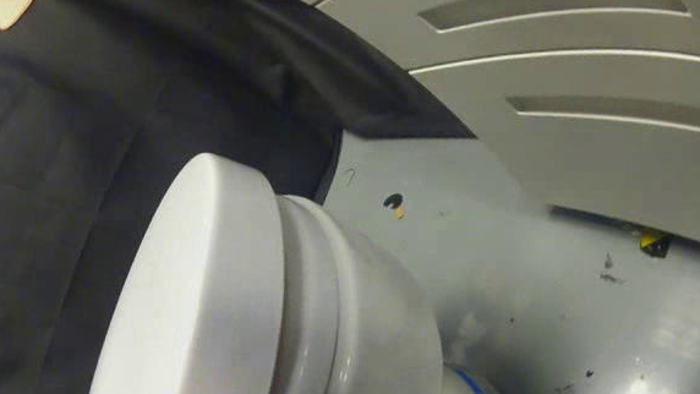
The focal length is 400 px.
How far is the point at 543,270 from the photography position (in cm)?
47.4

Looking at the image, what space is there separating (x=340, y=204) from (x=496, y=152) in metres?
0.53

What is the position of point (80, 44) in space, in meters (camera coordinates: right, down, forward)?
(-0.647, -0.522, 0.819)

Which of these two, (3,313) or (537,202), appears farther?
(3,313)

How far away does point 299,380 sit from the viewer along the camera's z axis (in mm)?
120

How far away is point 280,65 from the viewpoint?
3.354 feet

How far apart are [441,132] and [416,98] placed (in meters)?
0.15

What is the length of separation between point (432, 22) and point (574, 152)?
0.581ft

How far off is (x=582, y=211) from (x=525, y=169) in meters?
0.13

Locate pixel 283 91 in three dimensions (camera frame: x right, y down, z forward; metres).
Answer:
(-0.162, -0.334, 1.047)

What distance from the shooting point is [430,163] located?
0.75m

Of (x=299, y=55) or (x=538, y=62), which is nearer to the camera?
(x=538, y=62)

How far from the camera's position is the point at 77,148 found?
79.7cm

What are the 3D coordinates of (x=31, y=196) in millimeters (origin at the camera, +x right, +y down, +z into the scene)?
(-731, -53, 734)

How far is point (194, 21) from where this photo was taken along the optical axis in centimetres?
92.9

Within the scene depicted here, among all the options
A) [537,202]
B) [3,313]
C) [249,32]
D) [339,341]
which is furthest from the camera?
[249,32]

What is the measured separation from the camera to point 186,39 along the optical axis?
94.7 cm

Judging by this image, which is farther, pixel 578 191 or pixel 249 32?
pixel 249 32

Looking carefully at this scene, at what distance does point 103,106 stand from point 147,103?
0.364 feet

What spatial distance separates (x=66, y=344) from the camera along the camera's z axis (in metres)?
0.73

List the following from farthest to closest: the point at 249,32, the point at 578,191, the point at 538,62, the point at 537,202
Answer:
the point at 249,32
the point at 537,202
the point at 578,191
the point at 538,62

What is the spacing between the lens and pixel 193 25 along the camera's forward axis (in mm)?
931

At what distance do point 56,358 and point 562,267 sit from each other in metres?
1.07
